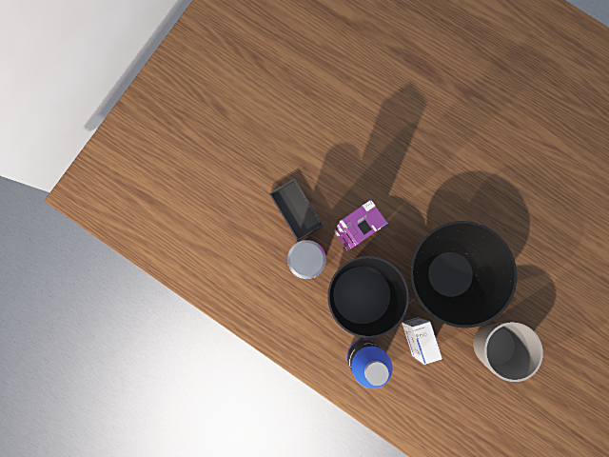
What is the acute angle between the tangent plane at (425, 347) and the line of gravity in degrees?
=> About 89 degrees.
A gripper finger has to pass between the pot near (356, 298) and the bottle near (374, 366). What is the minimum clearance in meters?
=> About 0.011 meters.
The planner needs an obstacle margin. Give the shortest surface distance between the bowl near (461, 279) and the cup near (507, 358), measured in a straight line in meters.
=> About 0.010 meters.
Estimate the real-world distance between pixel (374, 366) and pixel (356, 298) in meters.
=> About 0.163 meters.
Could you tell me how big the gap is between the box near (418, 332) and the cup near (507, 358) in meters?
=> About 0.063 meters.
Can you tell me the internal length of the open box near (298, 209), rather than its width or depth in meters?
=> About 0.085 meters.
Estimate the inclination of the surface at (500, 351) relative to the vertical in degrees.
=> About 90 degrees.
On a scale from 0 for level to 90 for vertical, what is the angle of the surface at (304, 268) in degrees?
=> About 0 degrees.
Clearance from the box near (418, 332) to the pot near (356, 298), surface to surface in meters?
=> About 0.018 meters.
